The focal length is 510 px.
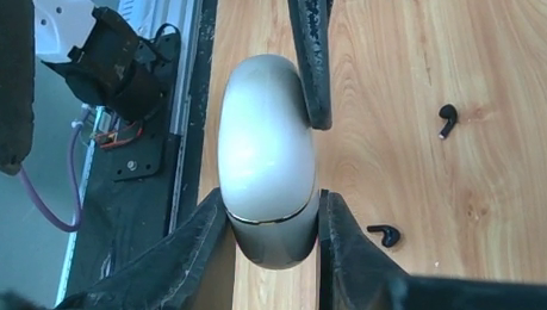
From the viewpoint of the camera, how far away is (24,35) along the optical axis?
13.6 centimetres

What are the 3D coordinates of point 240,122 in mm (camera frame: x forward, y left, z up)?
(116, 7, 7)

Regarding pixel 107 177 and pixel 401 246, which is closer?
pixel 401 246

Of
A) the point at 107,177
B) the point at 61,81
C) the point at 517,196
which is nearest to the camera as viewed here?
the point at 517,196

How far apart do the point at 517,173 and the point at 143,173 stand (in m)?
0.39

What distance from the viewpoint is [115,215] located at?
58.3cm

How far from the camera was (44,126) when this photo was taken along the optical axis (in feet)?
2.30

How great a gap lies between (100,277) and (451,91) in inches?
16.05

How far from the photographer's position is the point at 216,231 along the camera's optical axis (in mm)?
113

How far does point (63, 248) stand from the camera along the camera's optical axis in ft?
1.95

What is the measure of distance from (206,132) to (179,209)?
9.1 cm

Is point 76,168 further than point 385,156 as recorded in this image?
Yes

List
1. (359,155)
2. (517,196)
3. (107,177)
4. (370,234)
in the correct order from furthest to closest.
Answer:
(107,177) > (359,155) > (370,234) > (517,196)

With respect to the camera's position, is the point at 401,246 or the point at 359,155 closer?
the point at 401,246

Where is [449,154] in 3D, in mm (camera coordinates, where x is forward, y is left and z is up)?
(454, -158, 1)

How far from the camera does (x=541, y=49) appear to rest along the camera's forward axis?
458mm

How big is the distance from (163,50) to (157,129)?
0.12 meters

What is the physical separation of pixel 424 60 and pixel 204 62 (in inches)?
10.77

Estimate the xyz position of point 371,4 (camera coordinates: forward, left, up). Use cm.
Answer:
(56.4, -10.9, 16.9)

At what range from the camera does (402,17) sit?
53.9 cm

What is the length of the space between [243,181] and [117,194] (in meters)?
0.52

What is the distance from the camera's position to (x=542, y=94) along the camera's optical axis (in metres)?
0.44

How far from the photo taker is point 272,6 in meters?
0.62
